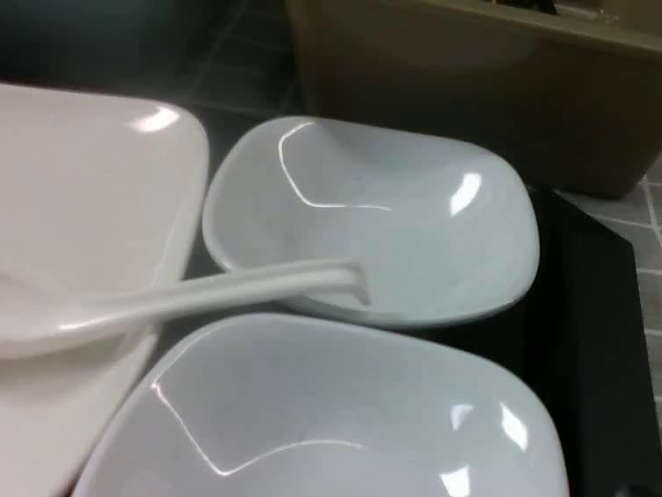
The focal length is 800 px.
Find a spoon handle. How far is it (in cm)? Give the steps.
Location: (250, 286)
Opposite edges: (85, 307), (366, 279)
Size in the image = sqrt((366 - 85)^2 + (307 - 279)^2) = 282 px
Real size ≈ 9.4 cm
Depth = focal length * real size / size in the image = 800 * 9.4 / 282 = 26.7 cm
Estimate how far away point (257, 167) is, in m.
0.331
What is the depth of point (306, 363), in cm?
25.6
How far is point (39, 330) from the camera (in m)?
0.267
